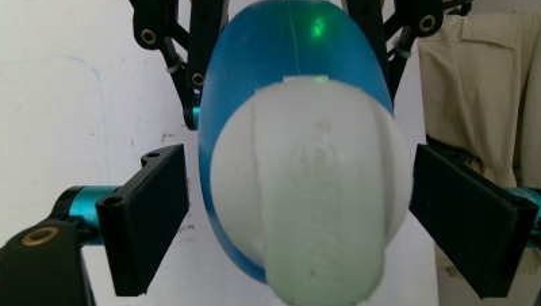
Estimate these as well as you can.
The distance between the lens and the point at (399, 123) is 28cm.
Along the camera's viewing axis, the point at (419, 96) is 28cm out.
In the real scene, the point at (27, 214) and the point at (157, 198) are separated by 29cm, point to point.
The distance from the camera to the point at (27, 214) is 29cm.
